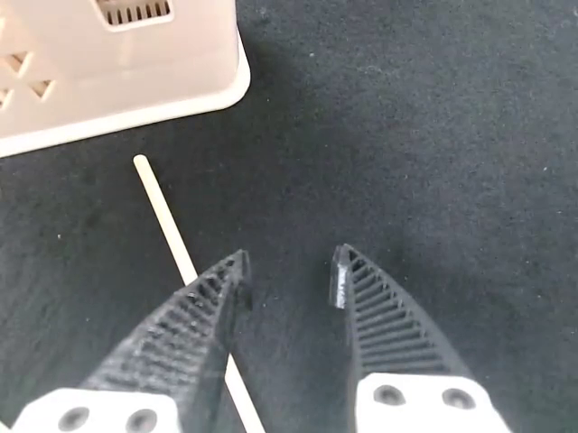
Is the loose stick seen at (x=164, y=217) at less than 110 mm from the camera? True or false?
False.
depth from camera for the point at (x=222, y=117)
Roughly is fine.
Approximately 193 mm.
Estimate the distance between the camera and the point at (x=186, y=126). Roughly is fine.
Approximately 191 mm.
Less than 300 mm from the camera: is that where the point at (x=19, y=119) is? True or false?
True.
